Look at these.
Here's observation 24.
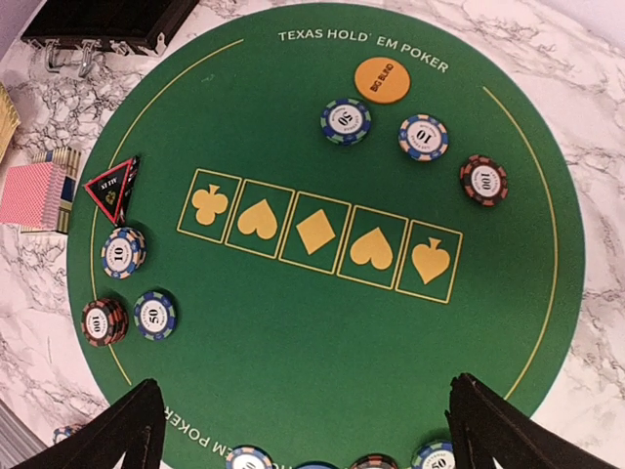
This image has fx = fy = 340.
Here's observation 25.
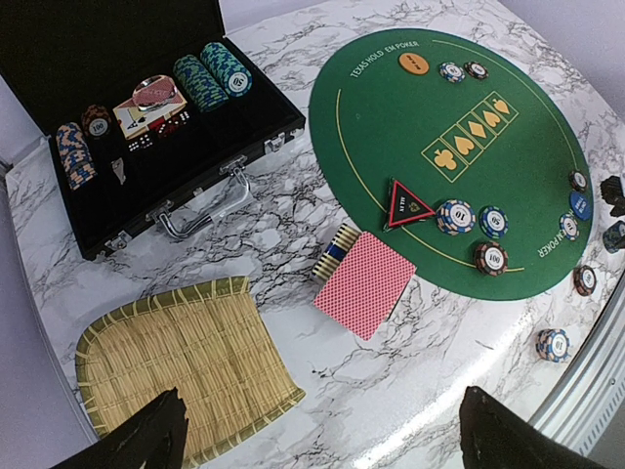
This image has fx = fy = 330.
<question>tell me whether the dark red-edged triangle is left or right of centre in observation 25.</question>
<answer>right</answer>
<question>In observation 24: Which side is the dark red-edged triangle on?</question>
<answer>left</answer>
